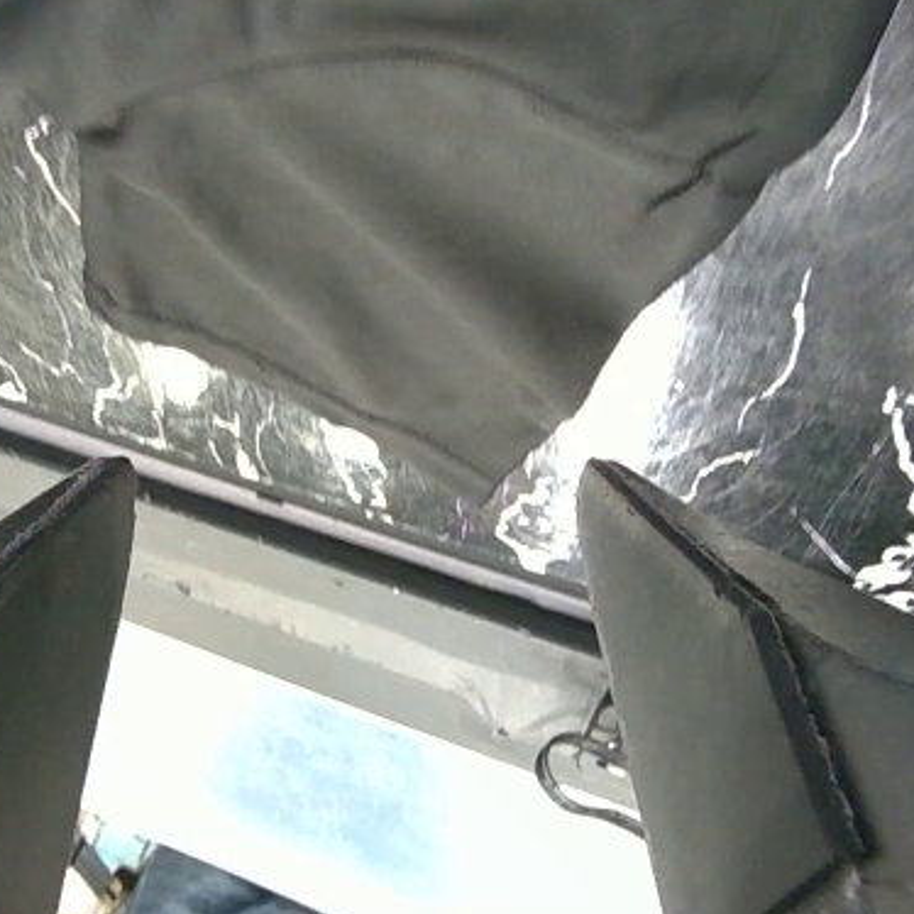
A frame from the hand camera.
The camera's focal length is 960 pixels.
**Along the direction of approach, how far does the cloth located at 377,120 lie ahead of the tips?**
9.9 centimetres

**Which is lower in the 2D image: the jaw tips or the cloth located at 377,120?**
The jaw tips

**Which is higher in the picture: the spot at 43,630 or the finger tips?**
The finger tips

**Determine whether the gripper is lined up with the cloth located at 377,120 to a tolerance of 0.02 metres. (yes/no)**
Yes

